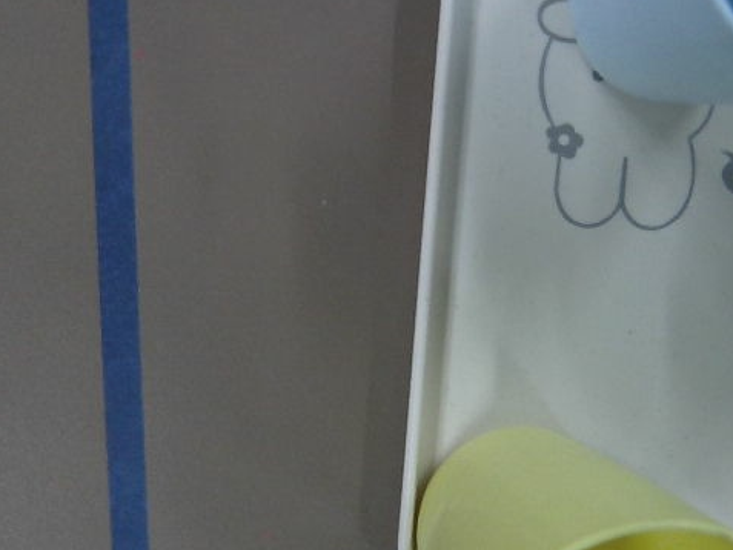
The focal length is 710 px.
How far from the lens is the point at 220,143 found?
0.629 feet

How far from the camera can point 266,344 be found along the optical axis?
19.9cm

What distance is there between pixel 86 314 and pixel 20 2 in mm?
82

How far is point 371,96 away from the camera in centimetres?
19.3

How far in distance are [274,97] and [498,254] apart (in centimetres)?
7.5

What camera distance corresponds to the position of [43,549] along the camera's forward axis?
20.1cm

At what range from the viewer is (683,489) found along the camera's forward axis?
21.3 cm

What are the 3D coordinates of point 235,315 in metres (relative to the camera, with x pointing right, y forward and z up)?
(-0.035, 0.198, -0.011)

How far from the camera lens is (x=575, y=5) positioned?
0.18 metres

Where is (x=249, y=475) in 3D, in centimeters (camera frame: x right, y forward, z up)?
(-3.2, 20.3, -5.6)

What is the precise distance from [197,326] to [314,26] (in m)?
0.09

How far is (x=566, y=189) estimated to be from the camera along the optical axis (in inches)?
7.83

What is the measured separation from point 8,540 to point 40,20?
13.8 cm

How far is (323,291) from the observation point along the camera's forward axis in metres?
0.20

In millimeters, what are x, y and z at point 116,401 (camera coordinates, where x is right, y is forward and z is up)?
(-67, 198, -34)

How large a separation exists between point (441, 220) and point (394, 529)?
0.09m

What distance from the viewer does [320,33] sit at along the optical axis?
19.0cm

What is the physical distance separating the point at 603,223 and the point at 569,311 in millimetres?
27
